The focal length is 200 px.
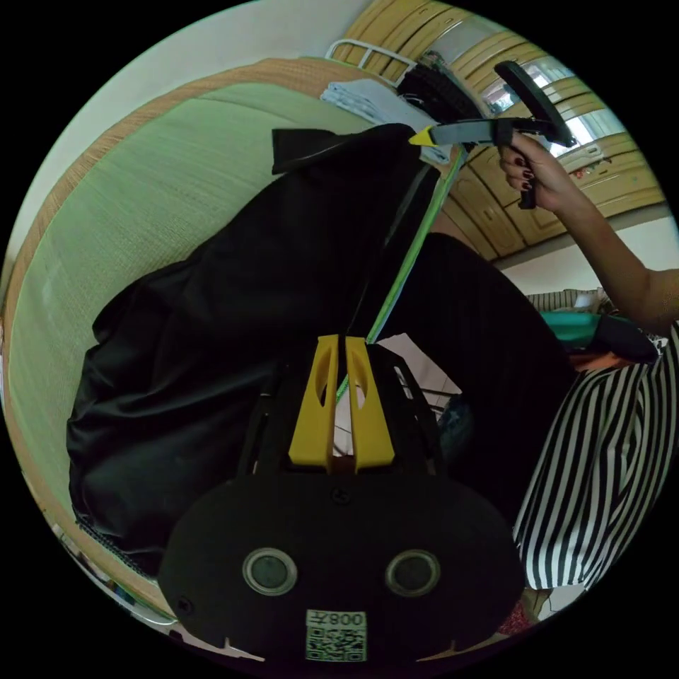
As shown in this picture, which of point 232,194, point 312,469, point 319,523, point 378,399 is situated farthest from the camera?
point 232,194

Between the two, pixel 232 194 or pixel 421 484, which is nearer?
pixel 421 484

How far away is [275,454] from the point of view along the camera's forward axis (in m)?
0.06

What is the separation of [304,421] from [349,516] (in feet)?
0.13

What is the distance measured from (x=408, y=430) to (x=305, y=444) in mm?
40

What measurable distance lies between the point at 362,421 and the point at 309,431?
0.02m

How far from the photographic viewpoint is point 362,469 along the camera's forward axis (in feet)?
0.20

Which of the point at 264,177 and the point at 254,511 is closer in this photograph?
the point at 254,511

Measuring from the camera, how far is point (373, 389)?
87mm

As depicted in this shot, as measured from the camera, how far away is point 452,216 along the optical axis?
3.894ft

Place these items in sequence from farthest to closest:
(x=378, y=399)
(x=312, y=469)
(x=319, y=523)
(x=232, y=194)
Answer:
(x=232, y=194), (x=378, y=399), (x=312, y=469), (x=319, y=523)

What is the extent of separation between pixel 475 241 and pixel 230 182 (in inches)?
68.85

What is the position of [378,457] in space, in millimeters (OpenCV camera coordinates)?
(13, 39, 62)

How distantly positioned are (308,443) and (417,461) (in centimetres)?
4.0

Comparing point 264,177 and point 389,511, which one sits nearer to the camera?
point 389,511

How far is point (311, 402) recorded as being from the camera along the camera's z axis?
0.266 feet

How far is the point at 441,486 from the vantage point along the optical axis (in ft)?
0.15

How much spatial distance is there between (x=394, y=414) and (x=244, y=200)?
319mm

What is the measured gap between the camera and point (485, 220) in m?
1.06

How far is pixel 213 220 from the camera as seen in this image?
20.3cm

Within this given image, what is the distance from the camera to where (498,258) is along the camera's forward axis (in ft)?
4.14

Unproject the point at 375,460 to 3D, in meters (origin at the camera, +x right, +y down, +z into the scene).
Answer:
(0.012, 0.040, 0.062)

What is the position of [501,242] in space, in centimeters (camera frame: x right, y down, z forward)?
(125.4, -81.2, 112.8)
